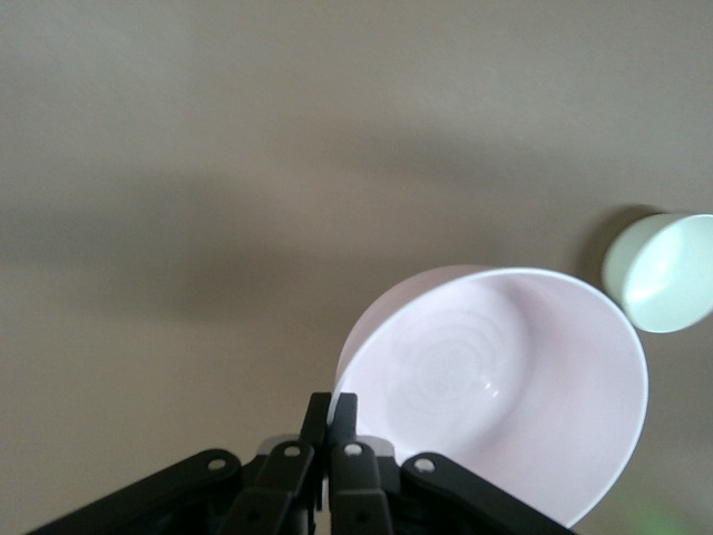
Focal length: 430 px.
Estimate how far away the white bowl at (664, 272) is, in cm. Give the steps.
Real size ≈ 11.5 cm
Opposite edges: (656, 214), (656, 332)
Size in the image = 332 - 214 = 118 px
Distance from the camera = focal length · real size / size in the image = 430 · 11.5 / 118 = 41.9 cm
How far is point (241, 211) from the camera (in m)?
0.338
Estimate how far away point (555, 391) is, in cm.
19.4
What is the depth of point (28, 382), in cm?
35.5
